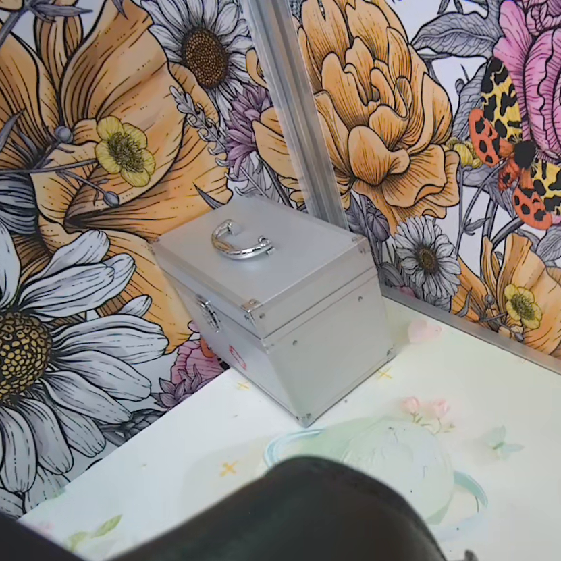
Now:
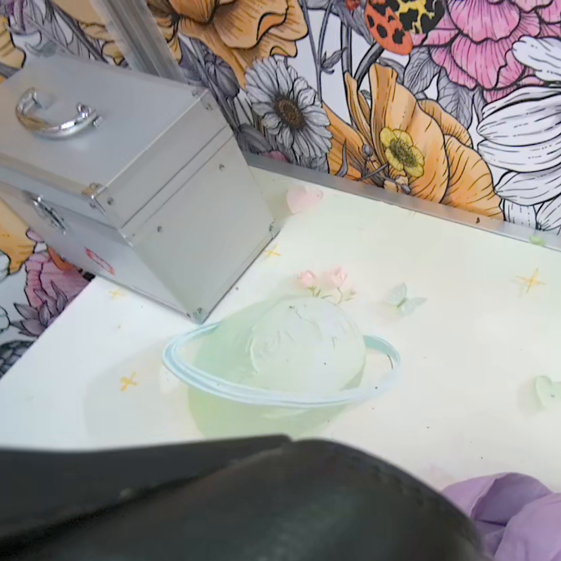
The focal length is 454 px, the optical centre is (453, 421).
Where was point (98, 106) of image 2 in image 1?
[275, 239]
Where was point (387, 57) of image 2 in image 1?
[525, 229]
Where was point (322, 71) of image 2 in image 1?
[464, 232]
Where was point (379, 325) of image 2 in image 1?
[472, 464]
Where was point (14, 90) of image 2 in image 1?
[216, 219]
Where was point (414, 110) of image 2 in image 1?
[542, 274]
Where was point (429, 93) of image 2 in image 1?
[559, 263]
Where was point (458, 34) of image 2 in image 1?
out of view
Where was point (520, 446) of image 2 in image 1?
out of view
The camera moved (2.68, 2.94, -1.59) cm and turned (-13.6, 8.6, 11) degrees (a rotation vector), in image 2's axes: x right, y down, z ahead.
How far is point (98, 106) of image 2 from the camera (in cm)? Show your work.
Match in image 1: (275, 239)
Lens distortion: small, but non-square pixels can throw off triangulation
Estimated depth ≈ 44.5 cm
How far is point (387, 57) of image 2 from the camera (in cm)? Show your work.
Match in image 1: (525, 229)
Lens distortion: small, but non-square pixels can throw off triangulation
Estimated depth ≈ 47.6 cm
